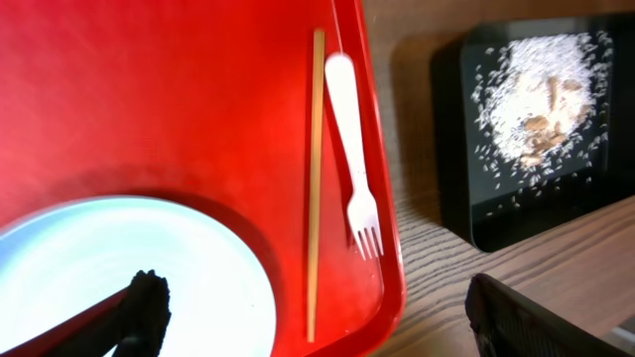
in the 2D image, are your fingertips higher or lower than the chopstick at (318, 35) lower
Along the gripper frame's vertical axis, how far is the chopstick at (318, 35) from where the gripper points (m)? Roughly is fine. 0.06 up
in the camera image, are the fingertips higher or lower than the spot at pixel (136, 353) higher
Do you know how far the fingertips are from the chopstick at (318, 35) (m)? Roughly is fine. 0.19
